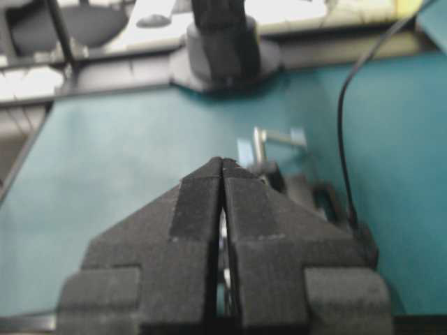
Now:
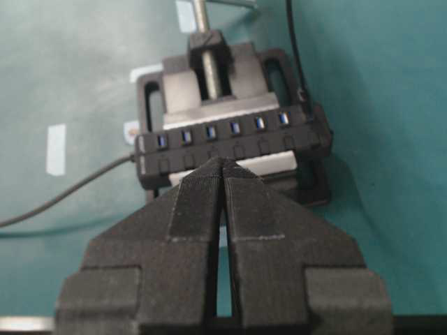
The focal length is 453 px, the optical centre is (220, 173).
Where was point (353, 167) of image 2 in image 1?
[400, 289]
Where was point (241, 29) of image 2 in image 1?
[293, 166]
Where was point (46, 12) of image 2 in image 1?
[126, 144]
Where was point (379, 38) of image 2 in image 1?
[419, 179]
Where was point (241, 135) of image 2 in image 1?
hidden
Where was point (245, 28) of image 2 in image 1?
[297, 165]
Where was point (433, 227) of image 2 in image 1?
out of view
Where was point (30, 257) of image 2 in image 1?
out of view
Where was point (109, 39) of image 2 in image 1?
[177, 167]
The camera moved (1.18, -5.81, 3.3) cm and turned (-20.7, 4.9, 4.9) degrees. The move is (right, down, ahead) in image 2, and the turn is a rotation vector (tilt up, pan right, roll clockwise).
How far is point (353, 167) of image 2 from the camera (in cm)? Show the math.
Same point in image 1: (400, 289)
Lens distortion: small
Without the rotation = (400, 289) rotated by (20.7, -4.9, -4.9) degrees = (355, 108)
Shift in y = 108 - 167 = -59 px
Pixels from centre = 108 - 173 = -65 px
Depth = (focal length * move down - pixels from centre * move ahead) / shift = (453 * (-5.81) - (-65) * 3.3) / (-59) = (-2631.93 - (-214.5)) / (-59) = -2417.43 / (-59) = 41.0 cm
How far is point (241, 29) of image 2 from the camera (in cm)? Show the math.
Same point in image 1: (293, 166)
Lens distortion: small
Without the rotation = (293, 166) rotated by (20.7, -4.9, -4.9) degrees = (249, -10)
Shift in y = -10 - 29 = -39 px
Pixels from centre = -10 - 173 = -183 px
Depth = (focal length * move down - pixels from centre * move ahead) / shift = (453 * (-5.81) - (-183) * 3.3) / (-39) = (-2631.93 - (-603.9)) / (-39) = -2028.03 / (-39) = 52.0 cm
